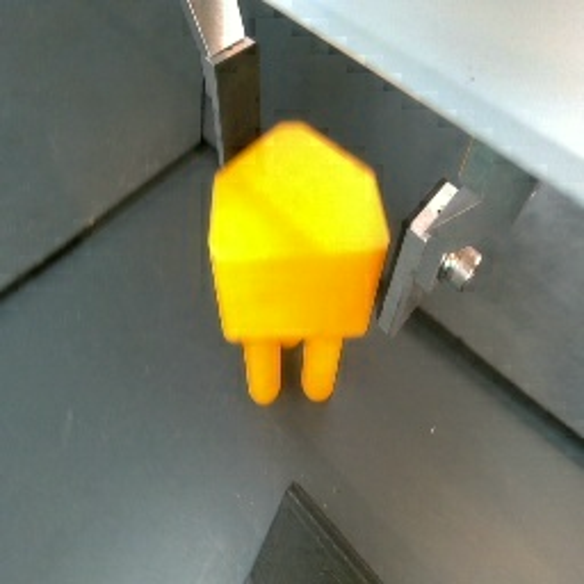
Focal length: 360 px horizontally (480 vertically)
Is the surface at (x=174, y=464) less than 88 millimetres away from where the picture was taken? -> no
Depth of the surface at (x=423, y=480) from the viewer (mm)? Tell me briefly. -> The depth is 185 millimetres.
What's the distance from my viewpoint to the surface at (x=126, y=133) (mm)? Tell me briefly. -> Maybe 273 millimetres.
